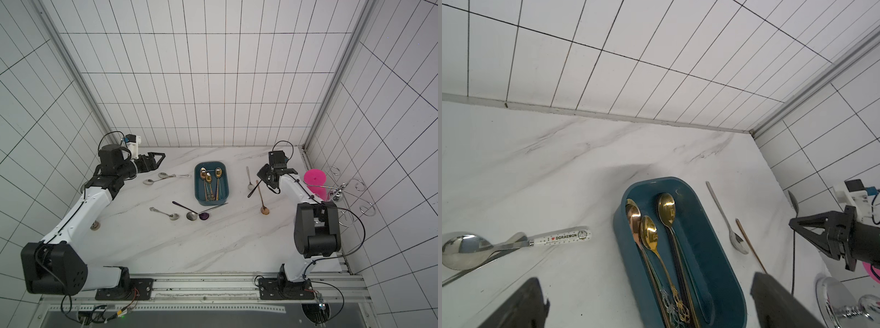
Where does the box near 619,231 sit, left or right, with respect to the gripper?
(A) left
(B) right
A
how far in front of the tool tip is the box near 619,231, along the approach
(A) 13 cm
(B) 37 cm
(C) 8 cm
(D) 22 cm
D
